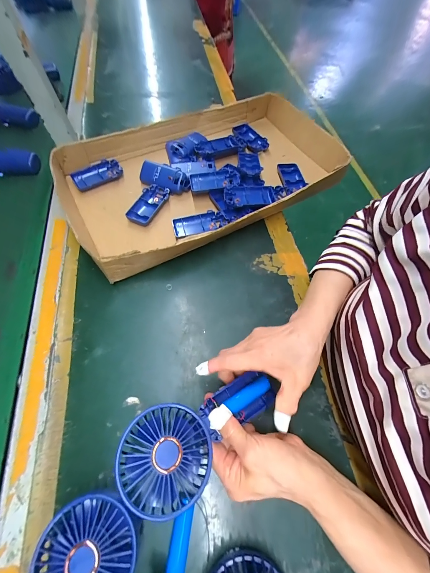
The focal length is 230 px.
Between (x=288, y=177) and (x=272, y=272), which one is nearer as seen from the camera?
(x=272, y=272)

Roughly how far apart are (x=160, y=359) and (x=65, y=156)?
426 mm

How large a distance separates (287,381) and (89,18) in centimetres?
147.2

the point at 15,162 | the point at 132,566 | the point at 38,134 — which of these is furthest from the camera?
the point at 38,134

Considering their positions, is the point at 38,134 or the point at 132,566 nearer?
the point at 132,566

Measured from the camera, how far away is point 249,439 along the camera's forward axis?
0.22 m

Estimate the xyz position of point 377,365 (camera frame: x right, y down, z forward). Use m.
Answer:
(0.152, 0.074, 0.218)

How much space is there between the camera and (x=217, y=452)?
241 millimetres

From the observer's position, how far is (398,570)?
18.9cm

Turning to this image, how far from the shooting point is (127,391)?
11.91 inches

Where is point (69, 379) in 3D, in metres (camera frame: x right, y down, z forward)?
(-0.191, 0.123, 0.306)

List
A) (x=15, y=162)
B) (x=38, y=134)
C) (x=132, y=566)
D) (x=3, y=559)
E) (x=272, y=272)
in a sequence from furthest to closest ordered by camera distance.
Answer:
(x=38, y=134) > (x=15, y=162) > (x=272, y=272) > (x=3, y=559) > (x=132, y=566)

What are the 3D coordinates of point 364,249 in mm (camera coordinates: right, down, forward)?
(200, -49, 312)

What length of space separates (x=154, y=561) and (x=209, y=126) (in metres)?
0.78

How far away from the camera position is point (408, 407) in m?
0.20

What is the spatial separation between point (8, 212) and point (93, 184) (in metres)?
0.22

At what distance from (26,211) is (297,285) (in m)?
0.59

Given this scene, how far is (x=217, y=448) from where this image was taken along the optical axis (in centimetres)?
24.5

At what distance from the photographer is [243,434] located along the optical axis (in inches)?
8.96

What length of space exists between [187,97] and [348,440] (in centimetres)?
114.0

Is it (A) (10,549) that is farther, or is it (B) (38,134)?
(B) (38,134)

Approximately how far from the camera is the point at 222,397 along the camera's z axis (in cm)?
27.7

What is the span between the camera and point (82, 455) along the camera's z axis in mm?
269
